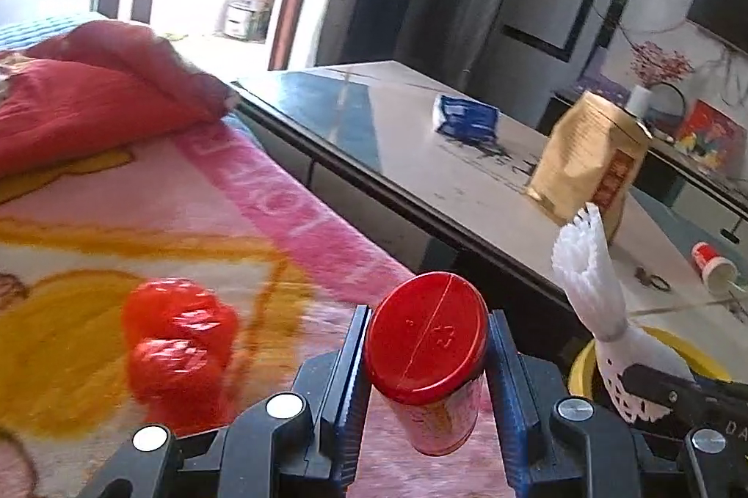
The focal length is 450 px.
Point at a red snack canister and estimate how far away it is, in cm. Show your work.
Location: (431, 368)
Endpoints: (364, 356), (482, 369)
Size in the image = √((482 - 364)² + (369 - 356)²) = 119 px
Actual size ≈ 2.7 cm
Depth = focal length · actual size / size in the image = 450 · 2.7 / 119 = 10.2 cm
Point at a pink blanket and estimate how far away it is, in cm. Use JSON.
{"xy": [67, 243], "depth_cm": 26.0}
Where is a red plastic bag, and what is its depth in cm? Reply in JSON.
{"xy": [178, 353], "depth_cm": 18.5}
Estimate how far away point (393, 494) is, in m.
0.212
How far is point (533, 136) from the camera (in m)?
1.276
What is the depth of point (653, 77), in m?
1.901
